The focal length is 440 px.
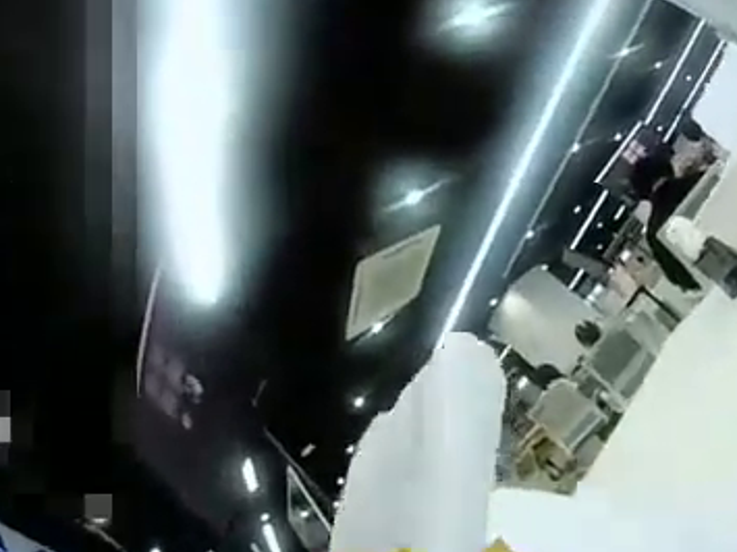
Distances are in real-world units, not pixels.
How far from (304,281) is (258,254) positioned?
1.777ft

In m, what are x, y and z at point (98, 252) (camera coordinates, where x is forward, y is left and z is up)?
(2.059, 1.477, 0.196)

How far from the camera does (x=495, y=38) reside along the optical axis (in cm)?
296.2

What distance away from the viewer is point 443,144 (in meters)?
3.403

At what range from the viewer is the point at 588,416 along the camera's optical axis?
306.8 centimetres

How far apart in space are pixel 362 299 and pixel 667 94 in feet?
16.782

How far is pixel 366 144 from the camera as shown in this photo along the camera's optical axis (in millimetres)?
2941

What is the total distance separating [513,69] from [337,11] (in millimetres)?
1790

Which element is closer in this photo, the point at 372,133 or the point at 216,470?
the point at 216,470

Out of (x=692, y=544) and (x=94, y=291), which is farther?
(x=94, y=291)

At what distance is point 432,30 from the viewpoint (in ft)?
8.628

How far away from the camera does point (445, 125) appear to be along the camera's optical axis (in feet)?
10.776

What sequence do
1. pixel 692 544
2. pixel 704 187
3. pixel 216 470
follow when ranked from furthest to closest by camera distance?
pixel 704 187, pixel 216 470, pixel 692 544

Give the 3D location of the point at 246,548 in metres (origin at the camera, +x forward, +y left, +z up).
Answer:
(4.133, 1.535, -2.977)

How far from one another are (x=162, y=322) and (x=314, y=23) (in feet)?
6.544

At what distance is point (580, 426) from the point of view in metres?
3.131

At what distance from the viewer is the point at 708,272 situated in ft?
1.890
